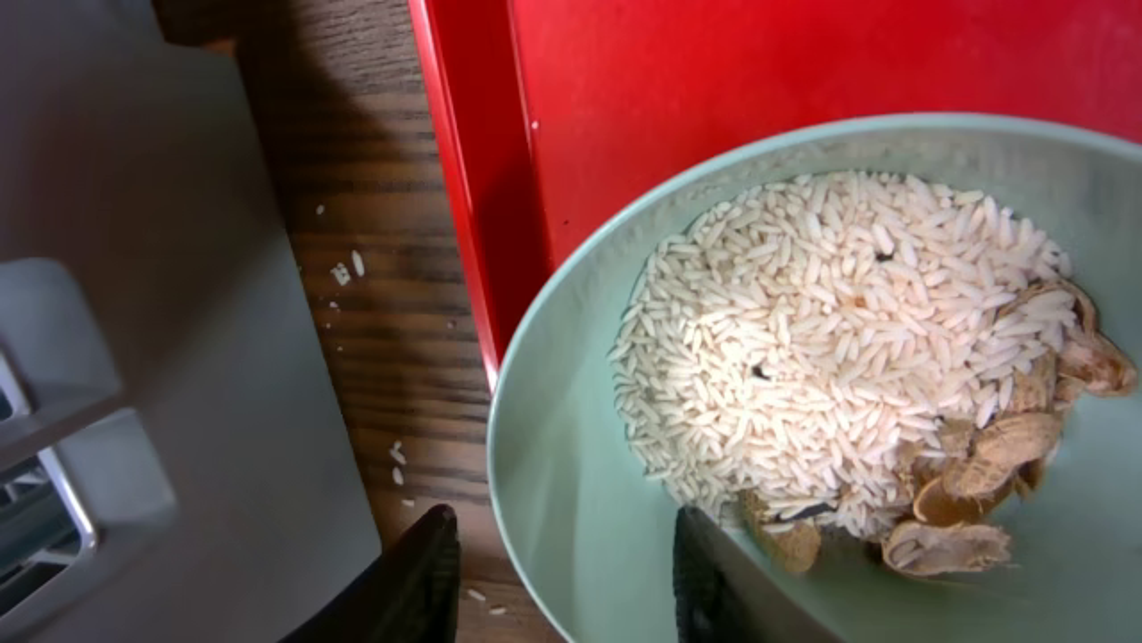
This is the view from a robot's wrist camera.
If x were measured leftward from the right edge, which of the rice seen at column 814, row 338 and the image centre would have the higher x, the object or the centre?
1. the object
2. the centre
2. the centre
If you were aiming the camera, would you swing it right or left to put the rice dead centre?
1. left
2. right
2. right
